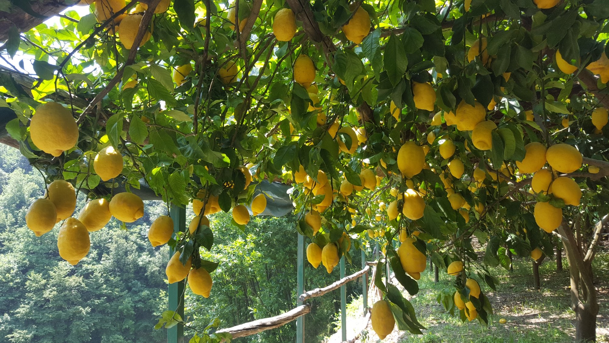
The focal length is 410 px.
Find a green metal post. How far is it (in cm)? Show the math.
Location: (176, 285)
Opposite edges: (175, 341), (177, 206)
Size in the image = sqrt((177 - 175)**2 + (341 - 206)**2) = 135 px
Real size ~ 81.7 cm
Depth = focal length * real size / size in the image = 410 * 81.7 / 135 = 248.1 cm
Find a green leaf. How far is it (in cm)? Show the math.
Location: (394, 60)
Opposite edges: (392, 34), (396, 84)
Size in the image = sqrt((396 - 392)**2 + (84 - 34)**2) = 50 px
Real size ~ 10.1 cm
Depth = focal length * real size / size in the image = 410 * 10.1 / 50 = 82.8 cm
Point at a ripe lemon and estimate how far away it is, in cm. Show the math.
Location: (53, 129)
Opposite edges: (42, 105), (64, 151)
Size in the image = sqrt((64 - 42)**2 + (151 - 105)**2) = 51 px
Real size ~ 9.3 cm
Depth = focal length * real size / size in the image = 410 * 9.3 / 51 = 74.8 cm
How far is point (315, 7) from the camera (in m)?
1.007
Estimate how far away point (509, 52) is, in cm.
93.1
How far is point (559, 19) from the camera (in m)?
0.855
